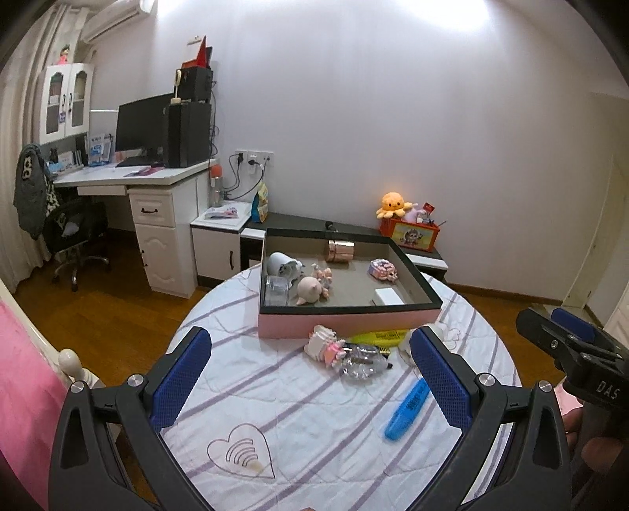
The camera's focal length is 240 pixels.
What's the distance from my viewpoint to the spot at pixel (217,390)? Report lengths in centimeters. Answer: 23.2 cm
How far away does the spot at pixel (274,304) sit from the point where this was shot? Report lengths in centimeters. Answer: 31.6 cm
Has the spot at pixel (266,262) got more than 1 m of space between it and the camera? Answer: no
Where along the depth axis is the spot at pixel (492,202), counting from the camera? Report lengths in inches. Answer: 52.9 in
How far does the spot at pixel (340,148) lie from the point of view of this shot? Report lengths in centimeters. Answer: 132.1 cm
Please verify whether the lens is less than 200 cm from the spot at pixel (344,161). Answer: yes
